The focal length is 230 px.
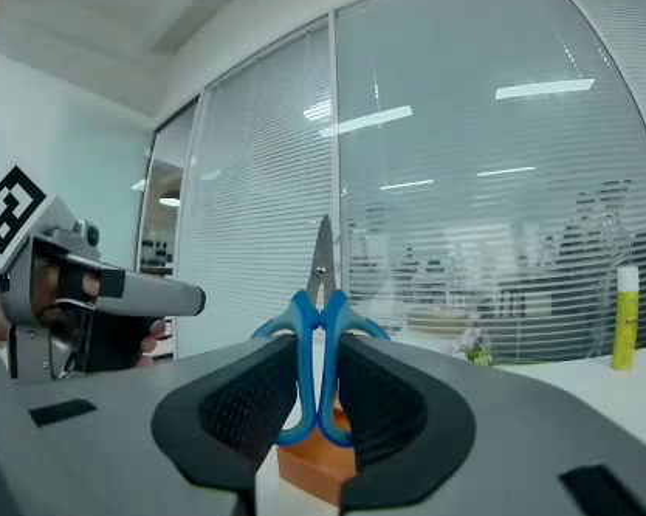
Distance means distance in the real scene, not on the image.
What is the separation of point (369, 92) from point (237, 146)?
72.4 cm

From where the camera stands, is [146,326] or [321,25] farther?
[321,25]

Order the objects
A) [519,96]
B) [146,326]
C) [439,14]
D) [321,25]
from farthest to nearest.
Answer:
[321,25]
[439,14]
[519,96]
[146,326]

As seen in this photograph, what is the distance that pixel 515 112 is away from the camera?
1.620ft

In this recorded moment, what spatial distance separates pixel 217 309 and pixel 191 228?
1.673 feet

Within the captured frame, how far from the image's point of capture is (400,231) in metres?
0.69

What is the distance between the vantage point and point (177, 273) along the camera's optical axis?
131.0 centimetres

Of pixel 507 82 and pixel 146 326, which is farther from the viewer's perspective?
pixel 507 82

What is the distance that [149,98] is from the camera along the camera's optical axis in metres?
1.74

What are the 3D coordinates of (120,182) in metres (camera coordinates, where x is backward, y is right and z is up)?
(-1.626, -1.813, 0.601)

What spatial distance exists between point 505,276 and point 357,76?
0.89m

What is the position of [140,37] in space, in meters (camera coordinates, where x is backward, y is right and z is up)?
(-1.416, -1.985, 2.206)

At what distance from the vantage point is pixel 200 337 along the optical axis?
1.17 metres

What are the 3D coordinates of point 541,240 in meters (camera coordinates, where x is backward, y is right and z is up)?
(-0.491, 0.585, 0.023)

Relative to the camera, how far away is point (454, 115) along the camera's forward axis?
0.59 m

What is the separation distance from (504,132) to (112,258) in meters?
2.63

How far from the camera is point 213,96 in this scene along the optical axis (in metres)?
1.28

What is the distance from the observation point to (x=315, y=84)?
0.85m

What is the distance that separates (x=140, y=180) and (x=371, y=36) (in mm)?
2195

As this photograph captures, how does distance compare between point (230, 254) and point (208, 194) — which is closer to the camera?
point (230, 254)

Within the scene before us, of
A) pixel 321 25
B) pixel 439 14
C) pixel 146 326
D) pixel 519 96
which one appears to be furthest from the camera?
pixel 321 25

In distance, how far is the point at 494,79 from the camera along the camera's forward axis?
0.51 metres

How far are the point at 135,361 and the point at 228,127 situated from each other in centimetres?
133.7
